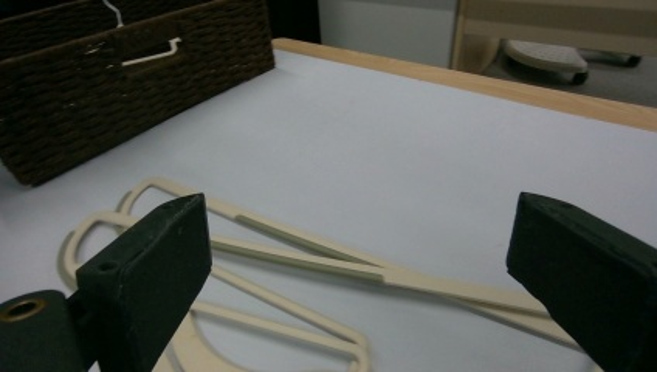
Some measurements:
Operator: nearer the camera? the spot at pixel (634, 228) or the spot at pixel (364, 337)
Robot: The spot at pixel (364, 337).
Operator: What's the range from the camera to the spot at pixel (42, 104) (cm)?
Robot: 34.2 cm.
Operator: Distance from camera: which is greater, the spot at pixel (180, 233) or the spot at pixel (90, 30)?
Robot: The spot at pixel (90, 30).
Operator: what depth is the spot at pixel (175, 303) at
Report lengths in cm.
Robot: 7.6 cm.
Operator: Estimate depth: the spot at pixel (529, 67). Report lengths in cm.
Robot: 173.1 cm.
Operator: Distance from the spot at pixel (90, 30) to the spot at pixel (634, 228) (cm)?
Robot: 75.2 cm.
